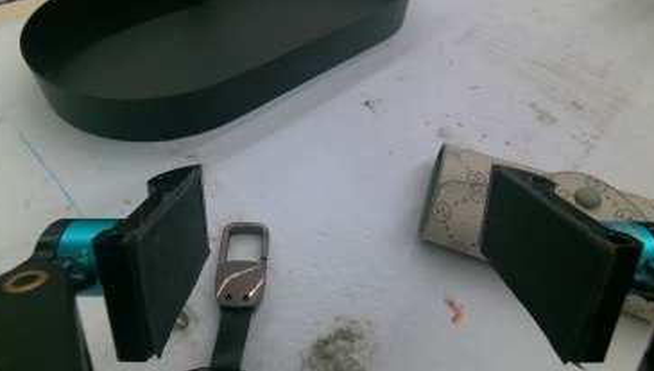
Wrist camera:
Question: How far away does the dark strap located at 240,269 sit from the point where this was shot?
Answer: 16.4 cm.

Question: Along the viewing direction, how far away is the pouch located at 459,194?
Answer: 17.3 cm.

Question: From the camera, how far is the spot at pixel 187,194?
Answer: 8.9 cm.

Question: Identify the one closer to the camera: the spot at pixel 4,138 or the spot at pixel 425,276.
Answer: The spot at pixel 425,276.

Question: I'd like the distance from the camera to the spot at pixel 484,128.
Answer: 25.2 cm.

